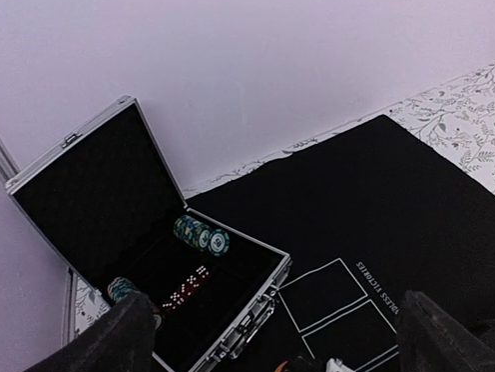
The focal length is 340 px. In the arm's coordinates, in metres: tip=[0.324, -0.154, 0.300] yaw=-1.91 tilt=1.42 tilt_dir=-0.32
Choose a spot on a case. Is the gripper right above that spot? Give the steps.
Case: at (101, 196)
Going straight down, the gripper lands: below the picture
Offset right in the picture ≈ -0.265 m
Offset up in the picture ≈ 0.251 m
Picture right, in the arm's axes = (cos(yaw), sin(yaw)) = (cos(-1.91), sin(-1.91)) = (-0.333, -0.943)
Picture up, in the arm's axes = (-sin(yaw), cos(yaw)) = (0.943, -0.333)
Move = offset right × picture right + offset up × picture up = -0.265 × (-0.333, -0.943) + 0.251 × (0.943, -0.333) = (0.325, 0.166) m
Goal = tip + move = (0.324, -0.154) + (0.325, 0.166) = (0.649, 0.012) m
Length of the move = √(0.325² + 0.166²) = 0.365 m
Lined up (within 0.02 m)? 0.365 ≥ 0.02, so no
